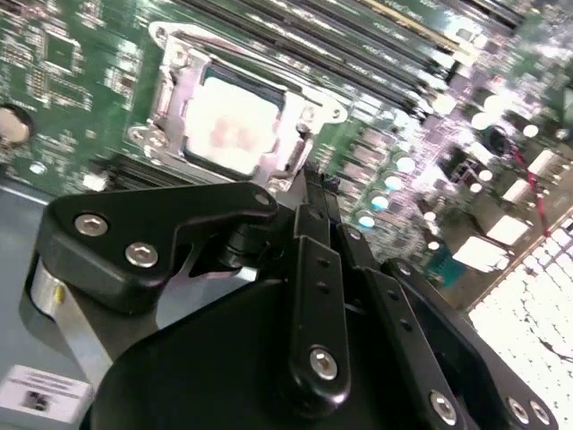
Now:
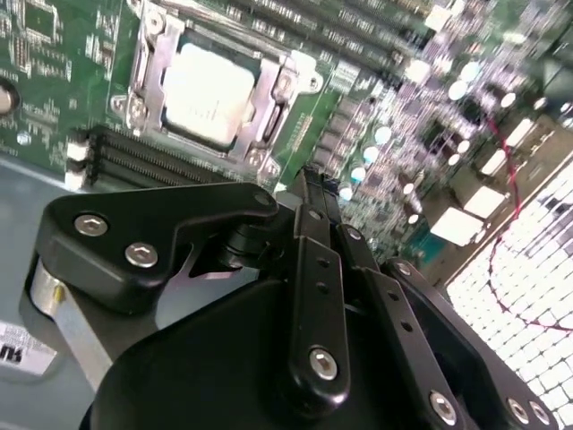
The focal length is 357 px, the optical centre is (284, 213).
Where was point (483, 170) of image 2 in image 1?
[504, 198]
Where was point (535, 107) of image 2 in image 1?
[557, 137]
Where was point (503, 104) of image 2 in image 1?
[525, 134]
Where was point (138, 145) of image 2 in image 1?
[158, 175]
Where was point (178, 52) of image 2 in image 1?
[201, 84]
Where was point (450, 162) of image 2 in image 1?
[472, 190]
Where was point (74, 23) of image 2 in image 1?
[95, 56]
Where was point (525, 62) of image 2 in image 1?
[546, 94]
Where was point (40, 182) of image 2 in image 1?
hidden
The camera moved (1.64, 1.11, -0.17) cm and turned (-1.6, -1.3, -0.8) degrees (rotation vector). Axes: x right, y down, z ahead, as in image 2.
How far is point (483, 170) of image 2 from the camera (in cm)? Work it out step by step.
Same point in image 1: (504, 198)
Lens distortion: small
Without the rotation = (504, 198) rotated by (1.6, 1.3, 0.8) degrees = (516, 191)
Disparity in x = 516 - 483 = 33 px
Pixels from centre = 516 - 284 = 232 px
Depth = (focal length * move right - pixels from centre * move ahead) / disparity = (357 * 1.64 - 232 * (-0.17)) / 33 = (585.48 - (-39.44)) / 33 = 624.92 / 33 = 18.9 cm
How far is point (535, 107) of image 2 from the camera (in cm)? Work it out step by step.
Same point in image 1: (557, 137)
Lens distortion: small
Without the rotation = (557, 137) rotated by (1.6, 1.3, 0.8) degrees = (573, 129)
Disparity in x = 573 - 535 = 38 px
Pixels from centre = 573 - 284 = 289 px
Depth = (focal length * move right - pixels from centre * move ahead) / disparity = (357 * 1.64 - 289 * (-0.17)) / 38 = (585.48 - (-49.13)) / 38 = 634.61 / 38 = 16.7 cm
